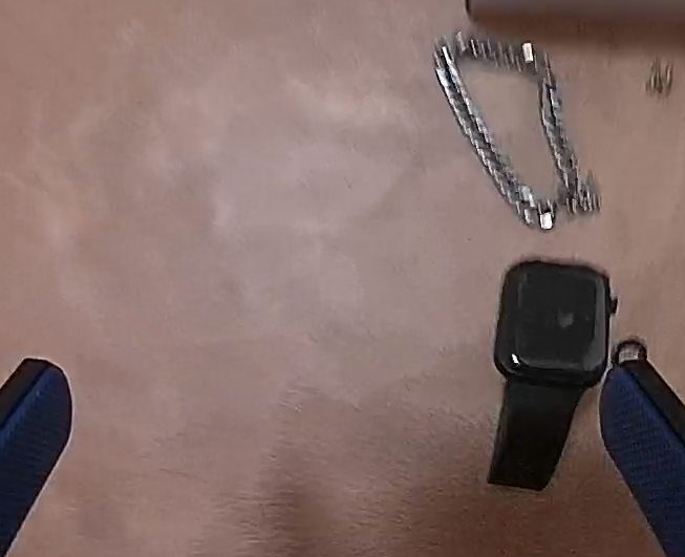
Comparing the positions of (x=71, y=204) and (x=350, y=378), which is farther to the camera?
(x=71, y=204)

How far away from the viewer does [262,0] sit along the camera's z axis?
0.256m

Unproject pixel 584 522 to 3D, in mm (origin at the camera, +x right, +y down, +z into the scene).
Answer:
(87, 92, 213)

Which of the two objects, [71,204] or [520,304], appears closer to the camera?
[520,304]

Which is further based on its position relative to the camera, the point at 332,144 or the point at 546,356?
the point at 332,144

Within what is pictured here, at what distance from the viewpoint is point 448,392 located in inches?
8.91

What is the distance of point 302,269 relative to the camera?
0.239 metres

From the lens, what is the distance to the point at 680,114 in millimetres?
225

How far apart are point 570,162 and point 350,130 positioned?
85 mm

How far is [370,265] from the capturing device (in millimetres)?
236

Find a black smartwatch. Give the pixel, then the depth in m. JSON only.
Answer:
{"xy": [549, 357], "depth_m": 0.176}

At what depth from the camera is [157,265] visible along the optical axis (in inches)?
9.72

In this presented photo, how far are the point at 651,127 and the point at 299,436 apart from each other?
179 mm

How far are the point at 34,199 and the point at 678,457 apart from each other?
26.0 cm

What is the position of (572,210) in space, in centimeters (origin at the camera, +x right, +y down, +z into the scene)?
(8.5, -2.3, 22.7)

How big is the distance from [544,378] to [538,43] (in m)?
0.138

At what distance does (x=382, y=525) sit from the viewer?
0.223 m

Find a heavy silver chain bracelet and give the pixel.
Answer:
(512, 126)

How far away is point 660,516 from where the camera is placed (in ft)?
0.298

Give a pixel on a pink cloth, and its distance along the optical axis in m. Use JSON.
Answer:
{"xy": [171, 252], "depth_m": 0.247}
